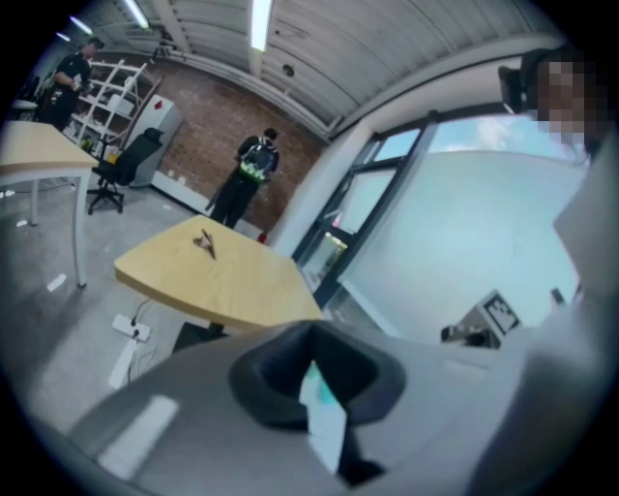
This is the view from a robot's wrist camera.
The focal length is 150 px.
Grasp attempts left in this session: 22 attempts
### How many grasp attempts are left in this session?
22 attempts

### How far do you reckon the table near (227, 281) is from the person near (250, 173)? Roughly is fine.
Around 1443 mm.

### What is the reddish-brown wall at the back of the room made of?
Brick

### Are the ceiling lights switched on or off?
The ceiling lights are switched on.

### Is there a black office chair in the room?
Yes, there is

